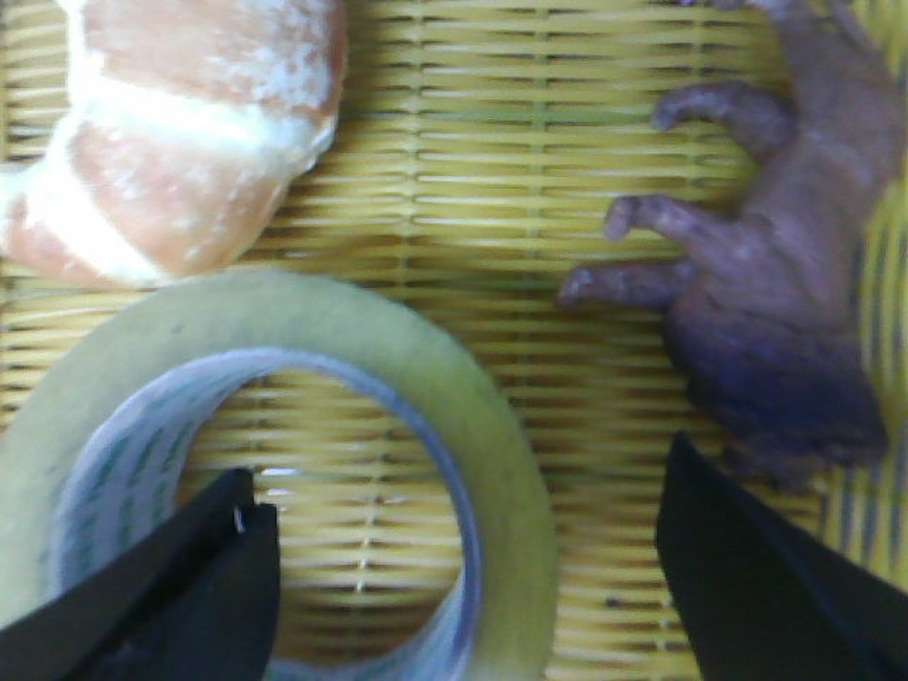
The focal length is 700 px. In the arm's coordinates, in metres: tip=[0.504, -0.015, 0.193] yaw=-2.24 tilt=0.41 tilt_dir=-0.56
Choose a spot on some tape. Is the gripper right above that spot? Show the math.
Tape: at (95, 446)
Where the gripper would land: (469, 500)
Gap right in the picture: about -0.071 m
Gap up in the picture: about 0.011 m
Picture right, in the arm's axes = (cos(yaw), sin(yaw)) = (cos(-2.24), sin(-2.24)) = (-0.620, -0.784)
Picture up, in the arm's axes = (-sin(yaw), cos(yaw)) = (0.784, -0.620)
Move = gap right * picture right + gap up * picture up = -0.071 * (-0.620, -0.784) + 0.011 * (0.784, -0.620) = (0.053, 0.049) m
Target = tip + move = (0.504, -0.015) + (0.053, 0.049) = (0.557, 0.034) m
Distance to move = sqrt(0.053^2 + 0.049^2) = 0.072 m
Lined up (within 0.02 m)? 0.072 >= 0.02, so no
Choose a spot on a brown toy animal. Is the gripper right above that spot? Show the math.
Brown toy animal: at (758, 298)
Where the gripper would land: (469, 500)
Gap right in the picture: about 0.061 m
Gap up in the picture: about 0.038 m
Picture right, in the arm's axes = (cos(yaw), sin(yaw)) = (cos(-2.24), sin(-2.24)) = (-0.620, -0.784)
Picture up, in the arm's axes = (-sin(yaw), cos(yaw)) = (0.784, -0.620)
Move = gap right * picture right + gap up * picture up = 0.061 * (-0.620, -0.784) + 0.038 * (0.784, -0.620) = (-0.008, -0.071) m
Target = tip + move = (0.504, -0.015) + (-0.008, -0.071) = (0.496, -0.086) m
Distance to move = sqrt((-0.008)^2 + (-0.071)^2) = 0.071 m
Lined up (within 0.02 m)? 0.071 >= 0.02, so no
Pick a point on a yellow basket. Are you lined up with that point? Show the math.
Yellow basket: at (493, 124)
Where the gripper would land: (469, 500)
Gap right in the picture: about 0.007 m
Gap up in the picture: about 0.087 m
Picture right, in the arm's axes = (cos(yaw), sin(yaw)) = (cos(-2.24), sin(-2.24)) = (-0.620, -0.784)
Picture up, in the arm's axes = (-sin(yaw), cos(yaw)) = (0.784, -0.620)
Move = gap right * picture right + gap up * picture up = 0.007 * (-0.620, -0.784) + 0.087 * (0.784, -0.620) = (0.064, -0.059) m
Target = tip + move = (0.504, -0.015) + (0.064, -0.059) = (0.568, -0.074) m
Distance to move = sqrt(0.064^2 + (-0.059)^2) = 0.087 m
Lined up (within 0.02 m)? 0.087 >= 0.02, so no
